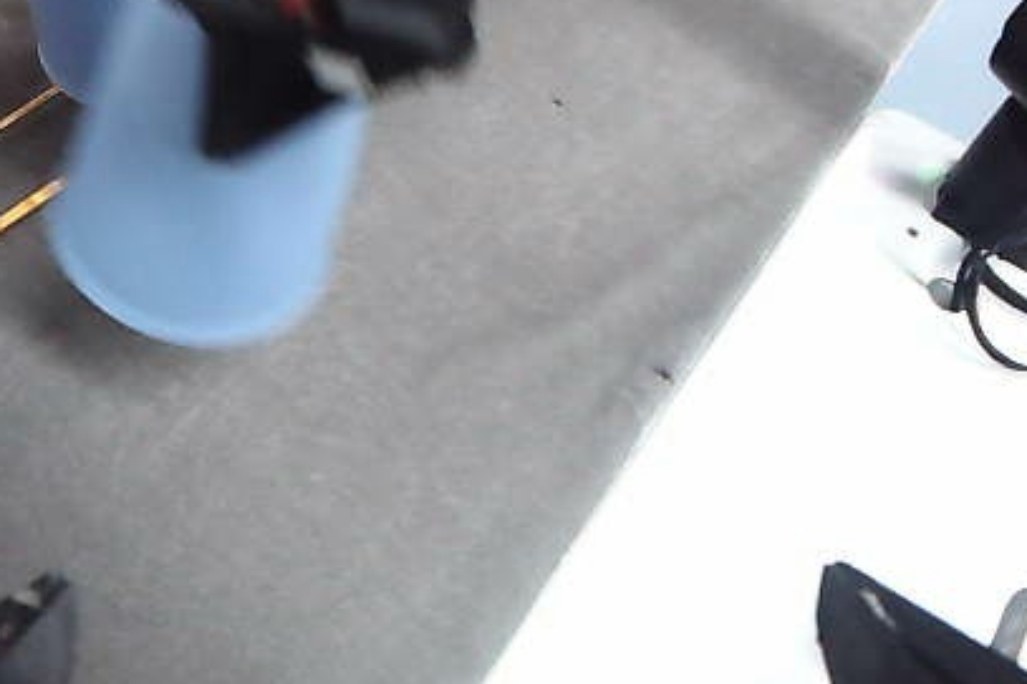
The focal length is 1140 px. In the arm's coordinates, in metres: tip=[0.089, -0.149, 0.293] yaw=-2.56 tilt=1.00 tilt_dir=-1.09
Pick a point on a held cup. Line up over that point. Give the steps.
Held cup: at (200, 203)
Spot straight below the gripper: below the picture
Offset right in the picture ≈ -0.051 m
Offset up in the picture ≈ 0.161 m
Picture right, in the arm's axes = (cos(yaw), sin(yaw)) = (cos(-2.56), sin(-2.56)) = (-0.836, -0.549)
Picture up, in the arm's axes = (-sin(yaw), cos(yaw)) = (0.549, -0.836)
Move = offset right · picture right + offset up · picture up = -0.051 · (-0.836, -0.549) + 0.161 · (0.549, -0.836) = (0.131, -0.107) m
Goal = tip + move = (0.089, -0.149) + (0.131, -0.107) = (0.220, -0.256) m
Length of the move = √(0.131² + (-0.107)²) = 0.169 m
Lined up already (within 0.02 m)? 0.169 ≥ 0.02, so no
